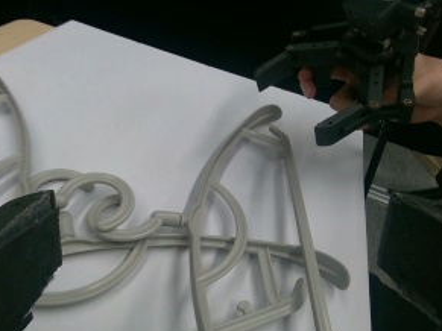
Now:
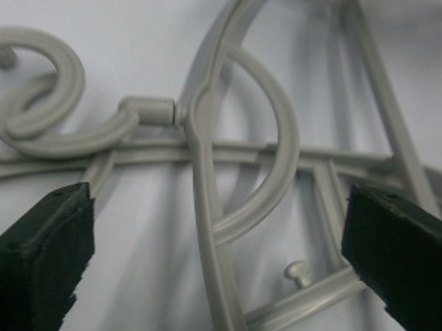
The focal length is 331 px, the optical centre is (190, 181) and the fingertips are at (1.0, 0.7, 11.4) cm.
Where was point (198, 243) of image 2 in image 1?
[191, 288]
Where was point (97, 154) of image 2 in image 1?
[139, 240]
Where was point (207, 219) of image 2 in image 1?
[195, 274]
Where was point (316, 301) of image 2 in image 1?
[255, 320]
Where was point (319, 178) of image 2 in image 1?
[260, 257]
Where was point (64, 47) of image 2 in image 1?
[125, 185]
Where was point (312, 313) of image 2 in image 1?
[252, 327]
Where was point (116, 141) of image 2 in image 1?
[149, 234]
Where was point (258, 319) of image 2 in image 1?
[221, 328]
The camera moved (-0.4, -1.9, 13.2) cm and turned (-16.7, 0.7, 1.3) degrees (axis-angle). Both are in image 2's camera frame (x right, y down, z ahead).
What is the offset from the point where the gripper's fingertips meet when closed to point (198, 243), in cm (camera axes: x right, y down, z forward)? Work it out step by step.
Same point in image 1: (191, 288)
Lens distortion: small
Without the rotation = (191, 288) rotated by (16.7, -0.7, -1.3) degrees = (188, 188)
Shift in y = 188 − 243 = -55 px
Pixels from centre = 188 − 181 = 7 px
Depth = (focal length × move down − pixels from centre × move ahead) ÷ shift = (331 × (-1.9) − 7 × 13.2) ÷ (-55) = (-628.9 − 92.4) ÷ (-55) = -721.3 ÷ (-55) = 13.1 cm
Right of the camera = (x − centre x) × depth ÷ focal length = (198 − 190) × 13.1 ÷ 331 = 0.3 cm
Down from the camera = (y − centre y) × depth ÷ focal length = (243 − 181) × 13.1 ÷ 331 = 2.5 cm
Offset = (right, down, depth) − fingertips = (0.3, 2.5, 13.1) − (1.0, 0.7, 11.4) = (-0.7, 1.8, 1.7) cm
If I closed now, would that point be between the fingertips? no
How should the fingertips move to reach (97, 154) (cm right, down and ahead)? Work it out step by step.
Same point in image 1: (139, 240)
Lens distortion: small
Without the rotation = (139, 240) rotated by (16.7, -0.7, -1.3) degrees = (136, 144)
Shift in x = 136 − 97 = 39 px
Pixels from centre = 136 − 190 = -54 px
Depth = (focal length × move right − pixels from centre × move ahead) ÷ shift = (331 × (-0.4) − (-54) × 13.2) ÷ 39 = (-132.4 − (-712.8)) ÷ 39 = 580.4 ÷ 39 = 14.9 cm
Right of the camera = (x − centre x) × depth ÷ focal length = (97 − 190) × 14.9 ÷ 331 = -4.2 cm
Down from the camera = (y − centre y) × depth ÷ focal length = (154 − 181) × 14.9 ÷ 331 = -1.2 cm
Offset = (right, down, depth) − fingertips = (-4.2, -1.2, 14.9) − (1.0, 0.7, 11.4) = (-5.2, -1.9, 3.5) cm
If I closed now, would that point be between the fingertips? no
